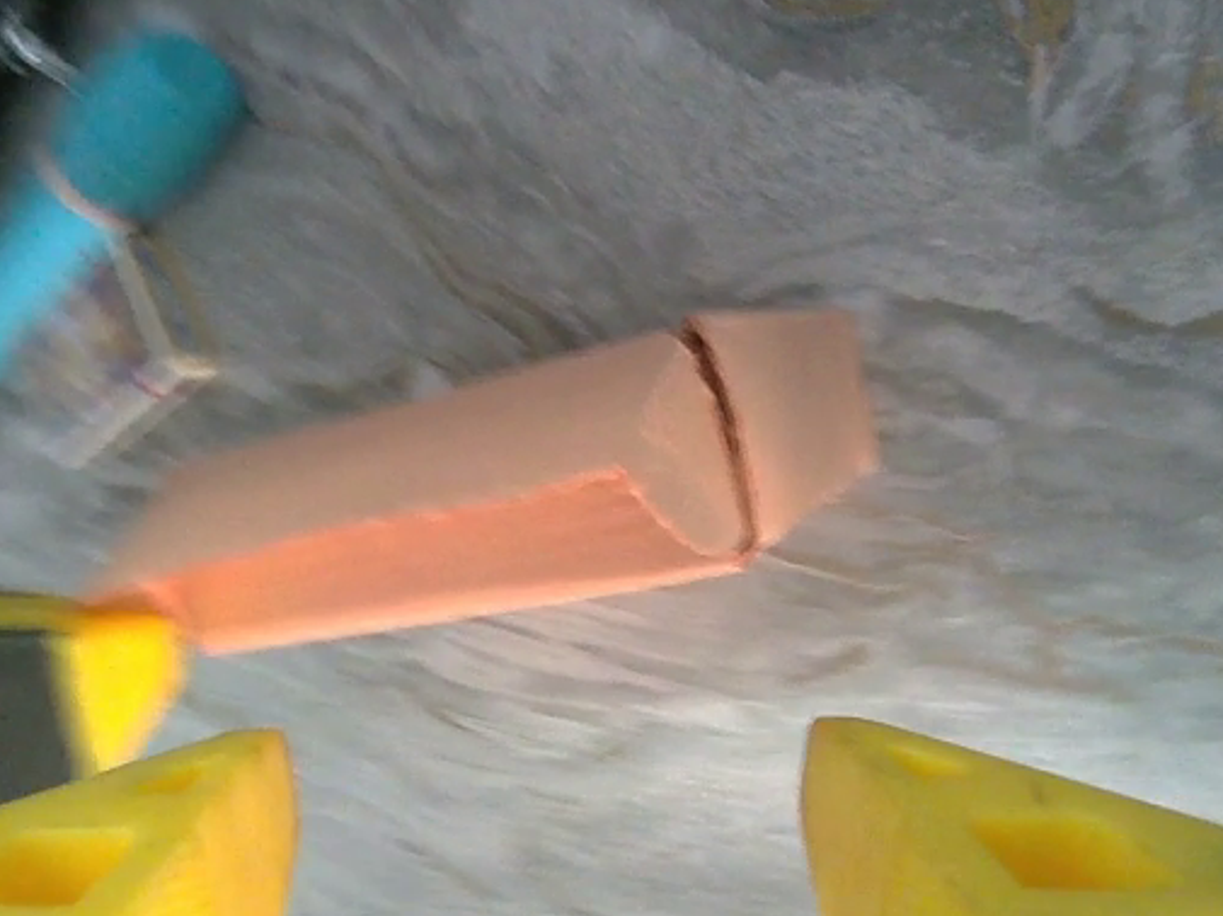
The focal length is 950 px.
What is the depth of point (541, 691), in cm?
30.6
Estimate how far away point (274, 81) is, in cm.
33.2
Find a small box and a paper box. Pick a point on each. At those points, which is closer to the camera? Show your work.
Small box: at (124, 352), depth: about 36.1 cm
Paper box: at (640, 461), depth: about 13.6 cm
Depths: 13.6 < 36.1
Answer: paper box
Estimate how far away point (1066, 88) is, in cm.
21.3
